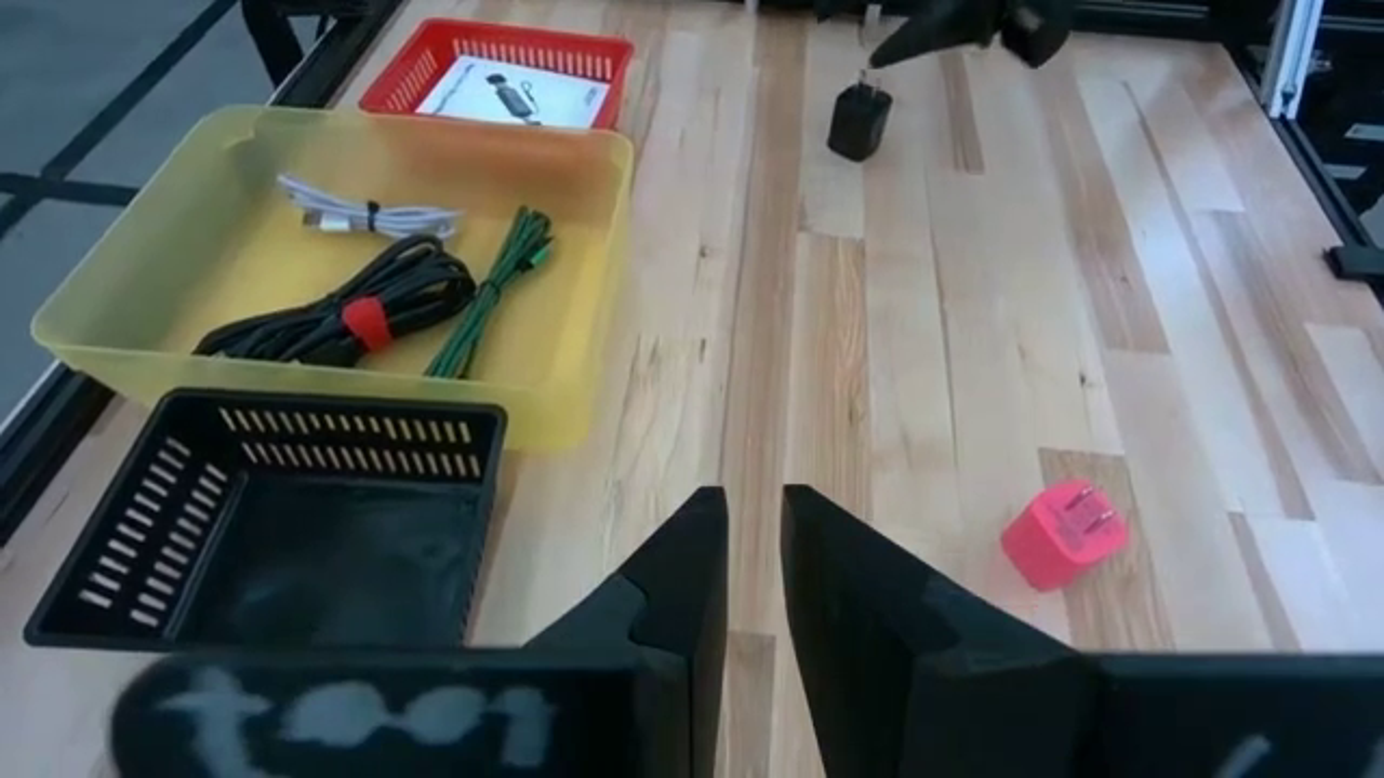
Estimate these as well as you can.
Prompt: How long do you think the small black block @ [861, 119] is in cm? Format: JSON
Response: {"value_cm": 5.0}

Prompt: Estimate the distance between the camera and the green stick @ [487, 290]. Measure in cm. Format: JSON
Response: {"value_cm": 39.3}

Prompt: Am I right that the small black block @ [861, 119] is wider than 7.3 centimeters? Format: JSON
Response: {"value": false}

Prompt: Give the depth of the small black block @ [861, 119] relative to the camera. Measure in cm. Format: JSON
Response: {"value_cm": 47.3}

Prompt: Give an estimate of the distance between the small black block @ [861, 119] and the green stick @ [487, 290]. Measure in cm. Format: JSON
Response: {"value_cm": 27.5}

